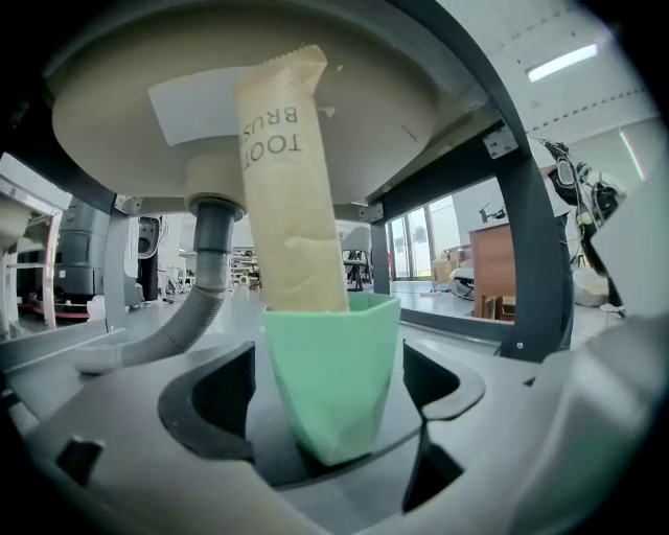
[INFO] range pixel (x=401, y=328) to pixel (x=216, y=218) (inches): 13.4
[INFO] direct distance pixel (x=244, y=283)–pixel (x=451, y=153) (inches): 221.5
[INFO] direct distance pixel (x=394, y=231)–pixel (x=206, y=225) (inches): 229.8
[INFO] pixel (x=393, y=236) camera range (inches): 213.2
[INFO] pixel (x=451, y=153) depth from viewpoint (inches): 8.2
[INFO] pixel (x=394, y=231) compared to pixel (x=401, y=328), nearer: pixel (x=401, y=328)
[INFO] range to pixel (x=216, y=218) (inches): 5.1
